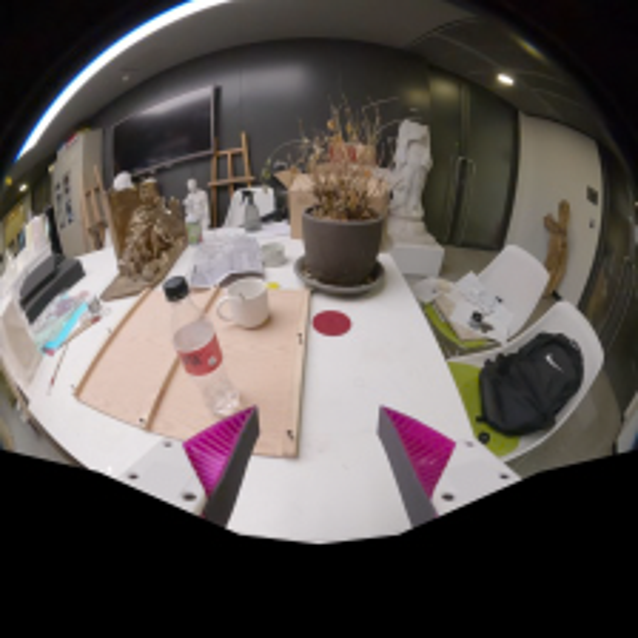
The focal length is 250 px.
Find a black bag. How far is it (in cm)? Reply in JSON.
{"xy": [522, 391], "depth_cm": 57.9}
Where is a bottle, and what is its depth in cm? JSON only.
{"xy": [195, 343], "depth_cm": 27.5}
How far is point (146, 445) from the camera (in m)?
0.31
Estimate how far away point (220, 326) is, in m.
0.56
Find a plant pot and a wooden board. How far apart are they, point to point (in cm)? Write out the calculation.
Plant pot: at (337, 254), depth ≈ 61.2 cm
Wooden board: at (138, 380), depth ≈ 41.6 cm
Gap across the image ≈ 52.6 cm
Depth gap = 61.2 − 41.6 = 19.6 cm
Straight-line distance = √(gap across the image² + depth gap²) = √(52.6² + 19.6²) = 56.1 cm
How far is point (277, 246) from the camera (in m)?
0.83
